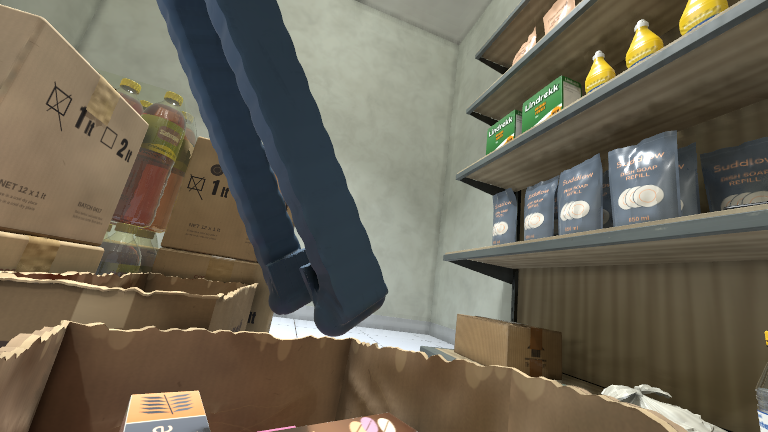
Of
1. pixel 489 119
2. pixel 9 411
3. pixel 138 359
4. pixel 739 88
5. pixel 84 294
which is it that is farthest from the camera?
pixel 489 119

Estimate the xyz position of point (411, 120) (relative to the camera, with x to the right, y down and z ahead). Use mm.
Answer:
(230, -798, 2426)

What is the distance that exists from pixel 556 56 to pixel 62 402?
1.516m

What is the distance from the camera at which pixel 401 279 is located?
83.71 inches

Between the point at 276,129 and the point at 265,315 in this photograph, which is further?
the point at 265,315

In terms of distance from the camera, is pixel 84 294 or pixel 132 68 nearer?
pixel 84 294

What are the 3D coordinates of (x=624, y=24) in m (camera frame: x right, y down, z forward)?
(0.810, -0.645, 0.977)

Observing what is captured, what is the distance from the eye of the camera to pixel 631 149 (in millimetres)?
722

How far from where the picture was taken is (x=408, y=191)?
7.501 feet

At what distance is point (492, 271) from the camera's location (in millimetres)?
1375

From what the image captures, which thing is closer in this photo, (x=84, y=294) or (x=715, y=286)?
(x=84, y=294)

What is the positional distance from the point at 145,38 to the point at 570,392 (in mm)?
2719

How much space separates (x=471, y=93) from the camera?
2303 mm

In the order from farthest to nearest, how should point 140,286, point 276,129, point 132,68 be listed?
point 132,68 > point 140,286 > point 276,129

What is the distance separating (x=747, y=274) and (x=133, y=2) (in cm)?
321.6

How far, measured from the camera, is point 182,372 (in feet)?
0.950

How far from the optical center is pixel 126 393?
0.869ft

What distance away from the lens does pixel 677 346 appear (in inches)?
31.29

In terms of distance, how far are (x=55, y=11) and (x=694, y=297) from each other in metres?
3.060

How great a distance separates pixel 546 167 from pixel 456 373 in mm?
1197

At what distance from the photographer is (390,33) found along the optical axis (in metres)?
2.534

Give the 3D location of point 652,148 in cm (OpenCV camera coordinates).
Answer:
(62.7, -15.8, 67.8)

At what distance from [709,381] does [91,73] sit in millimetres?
1414
